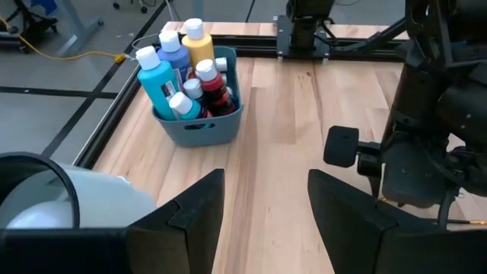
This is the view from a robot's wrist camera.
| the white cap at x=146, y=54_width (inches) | 1.0 |
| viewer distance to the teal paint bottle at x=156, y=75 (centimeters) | 33.9 |
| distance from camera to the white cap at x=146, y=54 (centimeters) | 33.3 |
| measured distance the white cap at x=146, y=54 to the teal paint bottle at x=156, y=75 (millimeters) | 31 |
